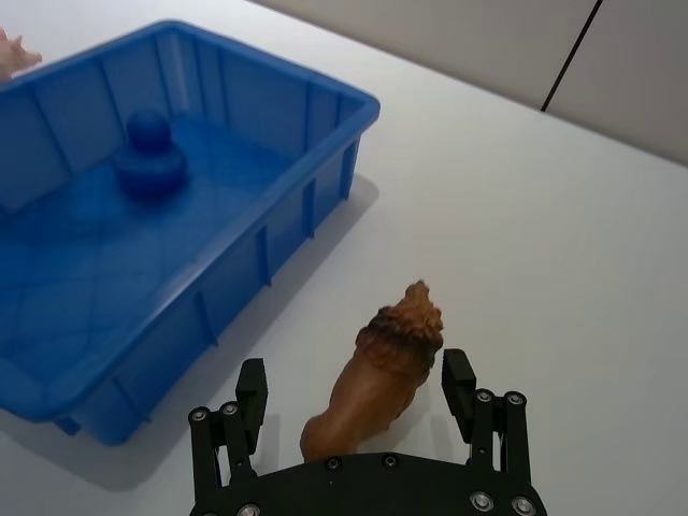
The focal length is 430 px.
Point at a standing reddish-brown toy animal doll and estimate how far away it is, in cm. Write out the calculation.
Position in the image: (378, 364)
Edge pixels: (348, 362), (412, 399)
Span in pixels = √((412 − 348)² + (399 − 362)²) = 74 px
Real span ≈ 3.1 cm
Distance from the camera = focal length × real span / span in pixels = 430 × 3.1 / 74 = 18.0 cm
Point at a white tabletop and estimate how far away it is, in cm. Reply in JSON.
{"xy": [536, 215], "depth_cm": 32.4}
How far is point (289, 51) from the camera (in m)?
0.46
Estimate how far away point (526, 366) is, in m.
0.24
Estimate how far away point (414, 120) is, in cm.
39.2
